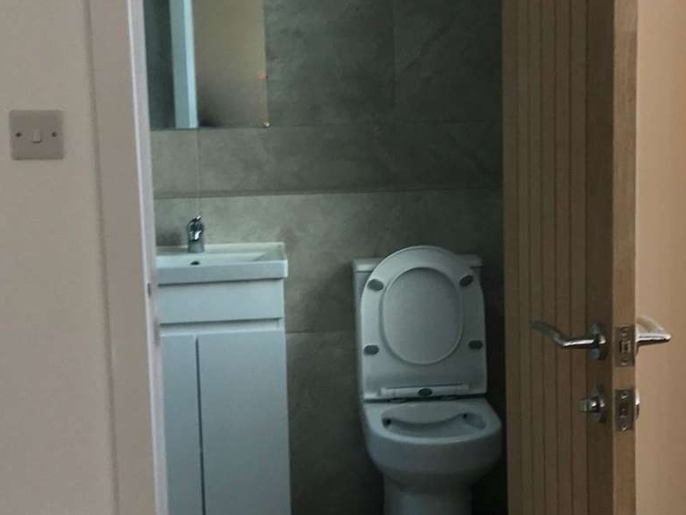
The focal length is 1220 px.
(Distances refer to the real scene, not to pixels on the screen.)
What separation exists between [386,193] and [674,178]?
5.25ft

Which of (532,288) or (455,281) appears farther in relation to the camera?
(455,281)

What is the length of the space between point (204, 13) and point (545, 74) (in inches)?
77.1

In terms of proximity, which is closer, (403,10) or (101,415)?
(101,415)

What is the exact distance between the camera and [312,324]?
389 centimetres

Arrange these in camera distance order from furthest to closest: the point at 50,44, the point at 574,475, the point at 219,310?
the point at 219,310 → the point at 50,44 → the point at 574,475

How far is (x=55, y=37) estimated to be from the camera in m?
2.37

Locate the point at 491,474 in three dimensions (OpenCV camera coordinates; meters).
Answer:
(0.48, 0.71, 3.95)

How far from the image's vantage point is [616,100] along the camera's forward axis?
1.64 m

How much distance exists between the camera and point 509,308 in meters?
2.40

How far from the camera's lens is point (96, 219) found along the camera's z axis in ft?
7.90

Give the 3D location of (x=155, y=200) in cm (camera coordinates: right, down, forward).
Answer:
(-57, -17, 383)

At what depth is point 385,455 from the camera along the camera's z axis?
3.43m

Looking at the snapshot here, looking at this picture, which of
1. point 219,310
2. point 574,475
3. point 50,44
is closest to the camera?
point 574,475

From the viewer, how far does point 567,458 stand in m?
1.98

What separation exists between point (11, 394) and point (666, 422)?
129 cm

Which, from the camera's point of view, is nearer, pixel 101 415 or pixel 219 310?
pixel 101 415

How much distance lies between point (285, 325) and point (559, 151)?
200 cm

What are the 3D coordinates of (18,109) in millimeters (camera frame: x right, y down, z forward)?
(-610, -281, 2385)

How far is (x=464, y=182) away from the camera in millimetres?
3887

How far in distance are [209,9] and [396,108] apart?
25.3 inches

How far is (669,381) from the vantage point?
238 centimetres

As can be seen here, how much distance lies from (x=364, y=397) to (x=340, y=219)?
1.86ft
